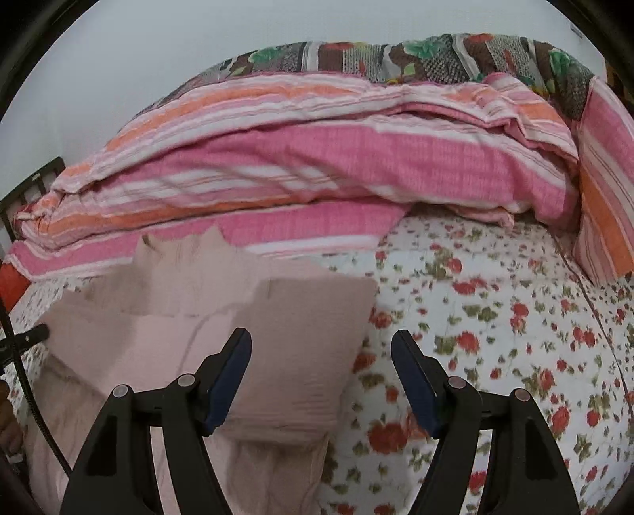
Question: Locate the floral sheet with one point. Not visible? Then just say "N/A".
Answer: x=495, y=337

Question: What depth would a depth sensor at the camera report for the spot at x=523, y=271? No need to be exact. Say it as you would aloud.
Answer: Two hundred one millimetres.

